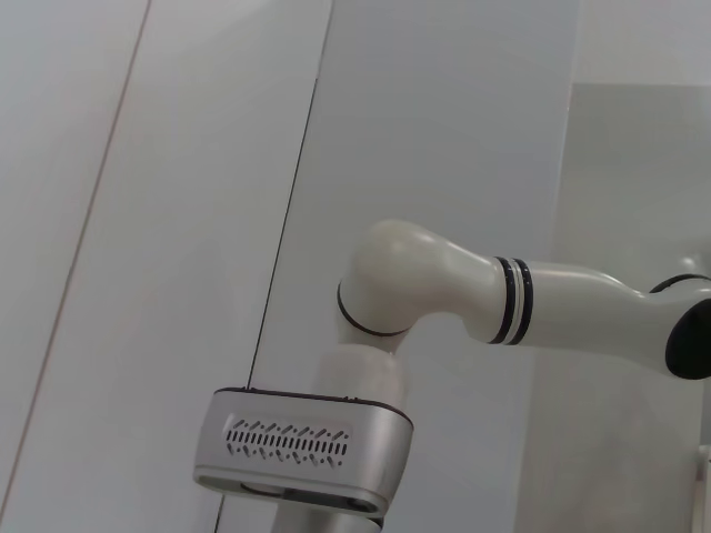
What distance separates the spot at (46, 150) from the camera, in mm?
586 mm.
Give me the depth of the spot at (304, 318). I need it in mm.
981 mm.
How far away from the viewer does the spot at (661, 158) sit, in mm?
1749 mm.
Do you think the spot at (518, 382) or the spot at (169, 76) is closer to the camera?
The spot at (169, 76).
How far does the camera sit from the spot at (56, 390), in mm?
634 mm.
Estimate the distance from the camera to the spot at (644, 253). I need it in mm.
1681 mm.
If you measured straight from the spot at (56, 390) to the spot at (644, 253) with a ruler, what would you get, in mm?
1457 mm.
